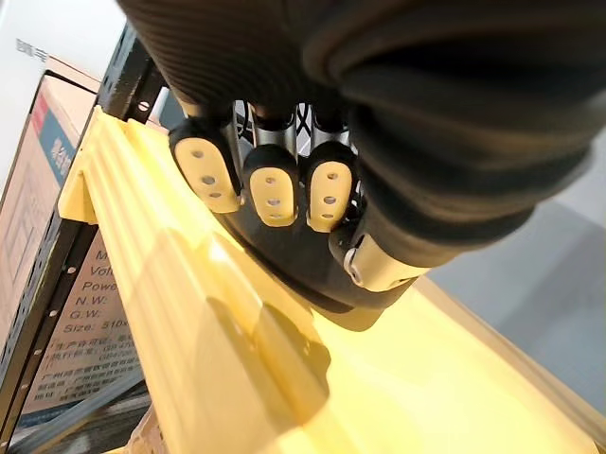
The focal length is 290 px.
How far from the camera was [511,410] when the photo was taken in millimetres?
189

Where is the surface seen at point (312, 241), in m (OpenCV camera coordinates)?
(0.002, 0.002, 0.155)

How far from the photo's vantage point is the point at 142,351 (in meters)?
0.13

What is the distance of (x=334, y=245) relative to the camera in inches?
4.45

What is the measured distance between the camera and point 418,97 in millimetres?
47

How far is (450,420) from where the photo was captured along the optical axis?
0.454 feet

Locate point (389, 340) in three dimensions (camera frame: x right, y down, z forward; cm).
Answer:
(5.0, 6.3, 17.6)

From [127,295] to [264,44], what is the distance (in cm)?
14.2

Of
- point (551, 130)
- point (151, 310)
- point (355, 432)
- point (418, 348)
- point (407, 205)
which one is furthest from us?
point (418, 348)

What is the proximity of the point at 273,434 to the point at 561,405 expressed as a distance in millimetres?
297

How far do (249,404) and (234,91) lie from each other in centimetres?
9.3

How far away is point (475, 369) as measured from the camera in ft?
0.69

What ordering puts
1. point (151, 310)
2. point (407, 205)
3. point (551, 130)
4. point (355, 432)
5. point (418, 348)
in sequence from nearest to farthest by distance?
point (551, 130) < point (407, 205) < point (355, 432) < point (151, 310) < point (418, 348)

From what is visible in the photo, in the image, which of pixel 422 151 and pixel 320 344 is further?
pixel 320 344

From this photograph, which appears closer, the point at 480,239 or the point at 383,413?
the point at 480,239

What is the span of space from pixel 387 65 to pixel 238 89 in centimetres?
4.2

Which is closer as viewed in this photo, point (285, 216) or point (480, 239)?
point (480, 239)

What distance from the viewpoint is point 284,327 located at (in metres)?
0.12

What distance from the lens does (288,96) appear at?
0.251 ft

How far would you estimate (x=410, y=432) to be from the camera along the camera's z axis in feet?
0.37

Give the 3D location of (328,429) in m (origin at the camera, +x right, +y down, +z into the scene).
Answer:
(0.006, 0.061, 0.091)

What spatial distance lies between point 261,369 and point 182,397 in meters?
0.04

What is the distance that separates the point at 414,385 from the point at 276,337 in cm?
8.8
